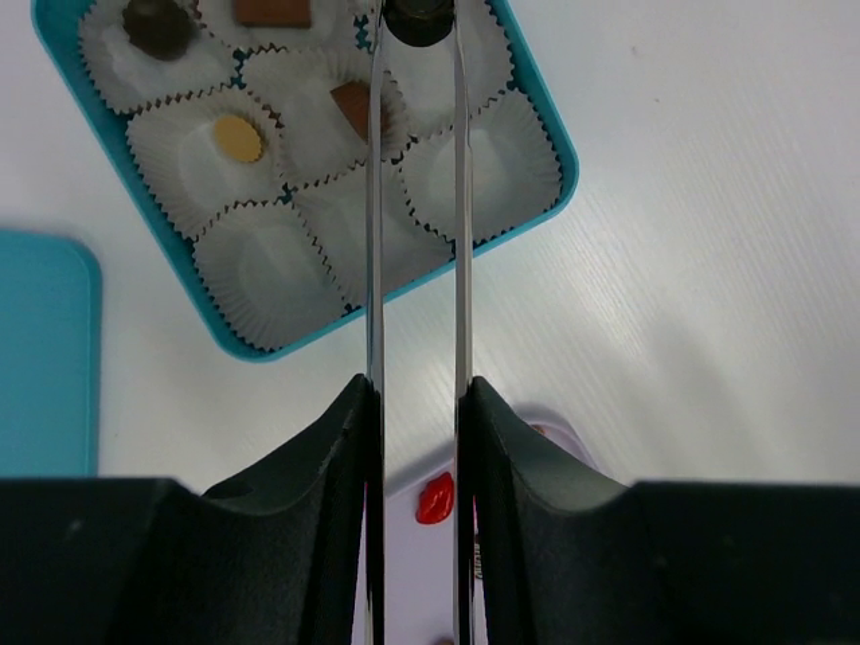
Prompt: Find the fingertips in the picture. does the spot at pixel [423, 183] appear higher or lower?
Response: In the picture, the spot at pixel [423, 183] appears higher than the fingertips.

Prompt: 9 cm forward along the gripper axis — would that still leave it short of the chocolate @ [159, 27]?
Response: yes

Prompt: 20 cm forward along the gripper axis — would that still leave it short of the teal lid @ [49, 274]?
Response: no

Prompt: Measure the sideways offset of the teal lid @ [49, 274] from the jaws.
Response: My estimate is 202 mm to the left.

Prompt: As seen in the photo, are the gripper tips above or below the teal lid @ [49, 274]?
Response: In the photo, the gripper tips are below the teal lid @ [49, 274].

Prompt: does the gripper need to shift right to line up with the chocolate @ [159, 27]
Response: no

